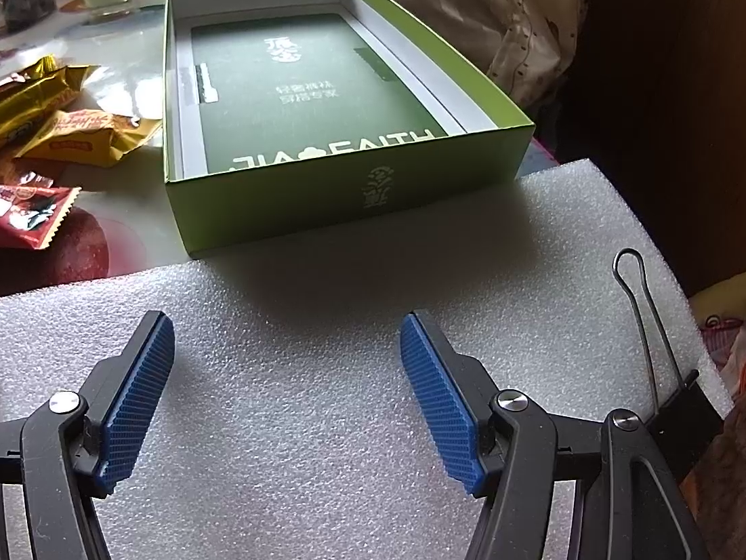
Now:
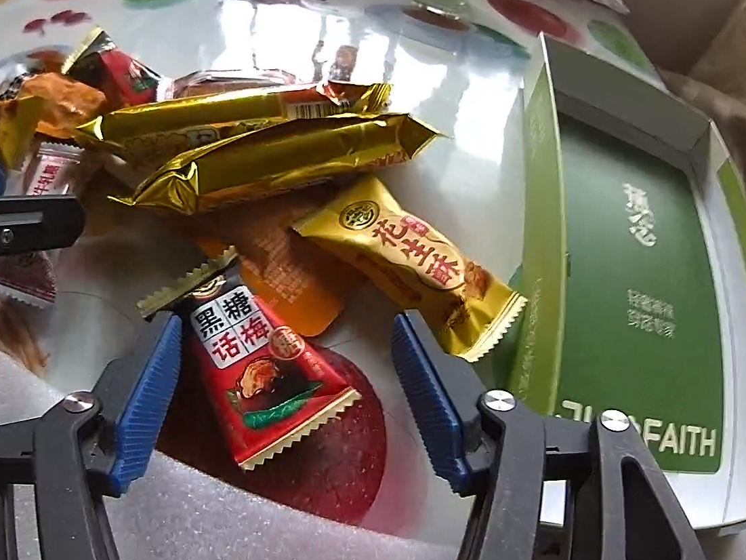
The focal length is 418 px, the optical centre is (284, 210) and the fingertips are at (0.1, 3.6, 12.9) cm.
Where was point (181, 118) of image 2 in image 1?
out of view
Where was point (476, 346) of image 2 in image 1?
[134, 149]
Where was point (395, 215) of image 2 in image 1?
[66, 116]
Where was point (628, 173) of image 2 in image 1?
[272, 33]
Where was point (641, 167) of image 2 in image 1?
[286, 25]
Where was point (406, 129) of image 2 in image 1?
[69, 74]
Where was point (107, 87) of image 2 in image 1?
out of view
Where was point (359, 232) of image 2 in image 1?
[47, 134]
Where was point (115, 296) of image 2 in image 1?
out of view
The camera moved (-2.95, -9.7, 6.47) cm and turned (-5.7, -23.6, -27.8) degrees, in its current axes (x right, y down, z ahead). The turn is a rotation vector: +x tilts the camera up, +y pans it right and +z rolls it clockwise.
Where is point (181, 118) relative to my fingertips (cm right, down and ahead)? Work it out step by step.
Match in image 1: out of view, so can't triangulate
Estimated depth ≈ 15.8 cm
Right of the camera ≈ -4.0 cm
Down from the camera ≈ -3.6 cm
From the fingertips = (right, down, depth) - fingertips = (-4.0, -3.6, 15.8) - (0.1, 3.6, 12.9) = (-4.1, -7.2, 2.9) cm
Between the fingers? no
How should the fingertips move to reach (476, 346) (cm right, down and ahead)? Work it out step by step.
Match in image 1: (134, 149)
Lens distortion: too large to triangulate
Estimated depth ≈ 11.5 cm
Right of the camera ≈ 6.0 cm
Down from the camera ≈ 4.2 cm
From the fingertips = (right, down, depth) - fingertips = (6.0, 4.2, 11.5) - (0.1, 3.6, 12.9) = (5.9, 0.6, -1.4) cm
Between the fingers? no
